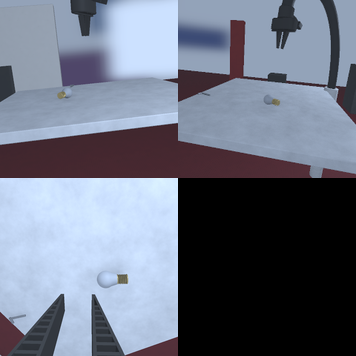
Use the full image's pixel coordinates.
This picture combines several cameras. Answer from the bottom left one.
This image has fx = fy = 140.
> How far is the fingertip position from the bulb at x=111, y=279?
~22.7 centimetres.
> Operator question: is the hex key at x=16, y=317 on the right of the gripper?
No.
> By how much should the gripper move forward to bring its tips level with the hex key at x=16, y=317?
~26.7 centimetres.
